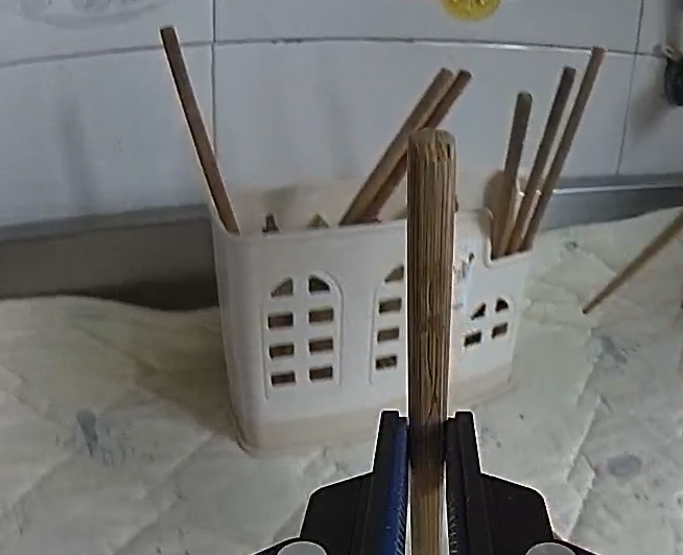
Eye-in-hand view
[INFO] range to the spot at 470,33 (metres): 0.425
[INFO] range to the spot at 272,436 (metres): 0.375
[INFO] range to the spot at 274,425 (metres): 0.372
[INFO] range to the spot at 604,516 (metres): 0.323
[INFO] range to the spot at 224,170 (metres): 0.427
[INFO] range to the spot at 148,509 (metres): 0.331
